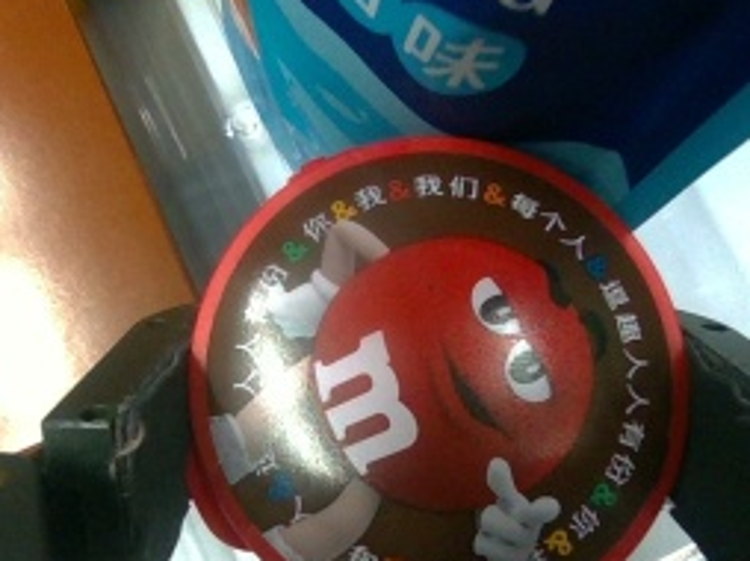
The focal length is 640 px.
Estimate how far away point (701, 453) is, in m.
0.08
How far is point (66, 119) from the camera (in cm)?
11.7
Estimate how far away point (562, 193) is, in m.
0.08
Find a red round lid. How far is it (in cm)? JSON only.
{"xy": [441, 370], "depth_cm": 8.6}
